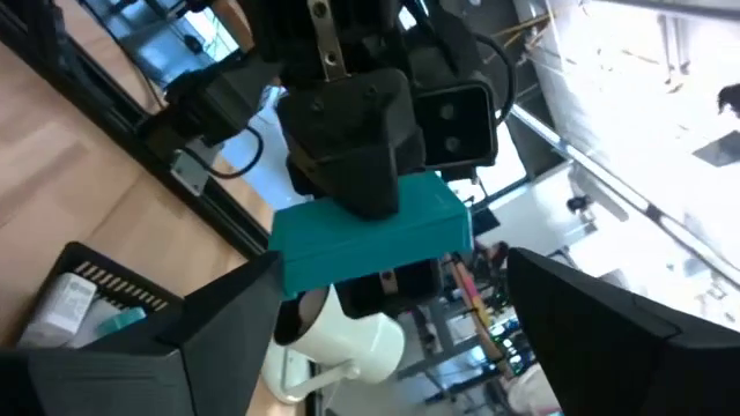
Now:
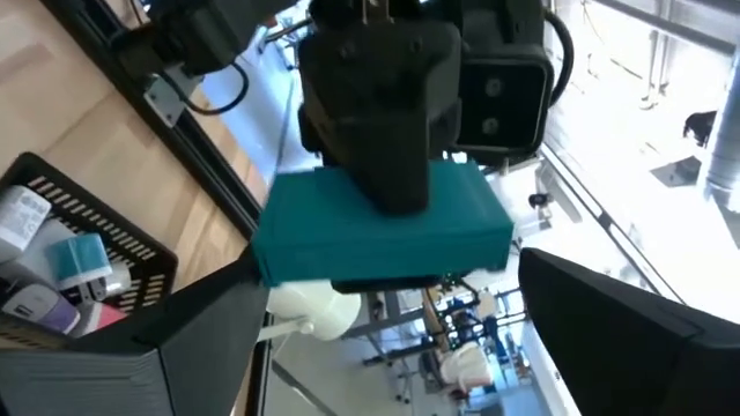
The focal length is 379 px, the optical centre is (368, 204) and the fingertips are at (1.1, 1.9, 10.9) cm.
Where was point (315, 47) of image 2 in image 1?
[290, 107]
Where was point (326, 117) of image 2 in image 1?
[311, 160]
